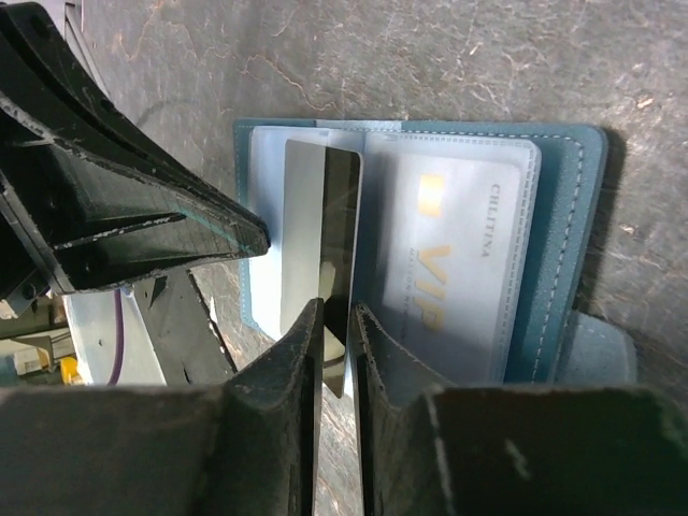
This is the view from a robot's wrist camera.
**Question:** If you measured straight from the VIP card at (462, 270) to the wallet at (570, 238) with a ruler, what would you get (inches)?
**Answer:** 1.1 inches

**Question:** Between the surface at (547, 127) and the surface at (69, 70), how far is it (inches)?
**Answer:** 6.5 inches

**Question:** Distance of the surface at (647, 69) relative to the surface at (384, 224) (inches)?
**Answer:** 2.9 inches

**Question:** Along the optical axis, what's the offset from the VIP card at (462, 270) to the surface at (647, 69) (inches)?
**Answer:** -1.1 inches

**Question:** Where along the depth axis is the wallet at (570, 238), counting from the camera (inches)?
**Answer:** 3.7 inches

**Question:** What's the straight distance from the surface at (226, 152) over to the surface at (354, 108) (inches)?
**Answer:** 4.1 inches

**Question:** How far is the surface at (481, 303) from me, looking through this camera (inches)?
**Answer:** 4.3 inches

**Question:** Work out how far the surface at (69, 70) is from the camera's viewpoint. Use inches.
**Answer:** 6.1 inches

